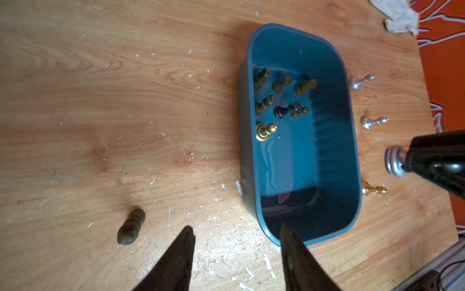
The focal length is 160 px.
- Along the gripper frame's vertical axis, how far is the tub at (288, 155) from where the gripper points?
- 49 millimetres down.
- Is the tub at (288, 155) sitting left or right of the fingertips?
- Right.
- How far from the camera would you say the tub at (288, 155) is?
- Approx. 261 millimetres.
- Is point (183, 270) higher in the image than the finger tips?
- No.
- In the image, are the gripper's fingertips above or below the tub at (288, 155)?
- Below.
